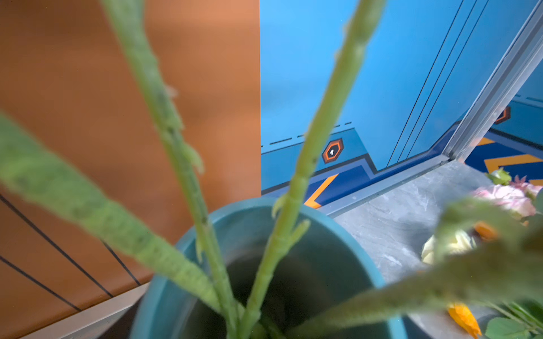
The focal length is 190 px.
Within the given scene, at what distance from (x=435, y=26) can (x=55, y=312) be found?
0.637 m

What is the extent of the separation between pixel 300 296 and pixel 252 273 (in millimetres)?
30

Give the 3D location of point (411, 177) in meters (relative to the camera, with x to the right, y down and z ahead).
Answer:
(0.347, 0.025, 0.447)

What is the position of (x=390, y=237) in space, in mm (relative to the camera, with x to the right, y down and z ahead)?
(214, 114, 324)

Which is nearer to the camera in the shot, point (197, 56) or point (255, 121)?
point (197, 56)

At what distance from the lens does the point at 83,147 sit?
165mm

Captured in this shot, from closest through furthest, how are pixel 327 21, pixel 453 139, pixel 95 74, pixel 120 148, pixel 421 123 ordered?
1. pixel 95 74
2. pixel 120 148
3. pixel 327 21
4. pixel 421 123
5. pixel 453 139

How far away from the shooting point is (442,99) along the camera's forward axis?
399 millimetres

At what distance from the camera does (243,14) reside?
166mm

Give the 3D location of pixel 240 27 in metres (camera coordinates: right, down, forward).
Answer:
(-0.021, -0.115, 0.170)

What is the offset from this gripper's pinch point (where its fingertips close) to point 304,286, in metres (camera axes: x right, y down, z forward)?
(0.022, 0.010, 0.008)

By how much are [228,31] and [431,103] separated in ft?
1.414

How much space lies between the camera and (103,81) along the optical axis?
0.148 m

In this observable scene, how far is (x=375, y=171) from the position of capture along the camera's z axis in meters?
0.430

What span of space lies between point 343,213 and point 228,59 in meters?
0.317

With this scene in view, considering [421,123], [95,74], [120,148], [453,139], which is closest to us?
[95,74]

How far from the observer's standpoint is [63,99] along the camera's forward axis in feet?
0.472

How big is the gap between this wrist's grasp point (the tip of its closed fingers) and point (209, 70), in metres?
0.165

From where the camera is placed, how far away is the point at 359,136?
33.7cm

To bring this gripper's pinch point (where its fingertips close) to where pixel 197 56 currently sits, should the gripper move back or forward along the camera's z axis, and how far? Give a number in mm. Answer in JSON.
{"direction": "forward", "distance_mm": 73}

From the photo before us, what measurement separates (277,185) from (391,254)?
0.208 meters

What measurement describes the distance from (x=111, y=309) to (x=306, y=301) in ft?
0.955

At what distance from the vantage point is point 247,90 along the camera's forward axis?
20.3 cm

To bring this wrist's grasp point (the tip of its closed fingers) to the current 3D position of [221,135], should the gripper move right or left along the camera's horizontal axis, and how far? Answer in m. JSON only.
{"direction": "left", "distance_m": 0.048}

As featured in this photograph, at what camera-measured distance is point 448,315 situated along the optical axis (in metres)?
0.242

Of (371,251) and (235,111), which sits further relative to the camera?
(371,251)

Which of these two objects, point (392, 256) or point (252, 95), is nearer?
point (252, 95)
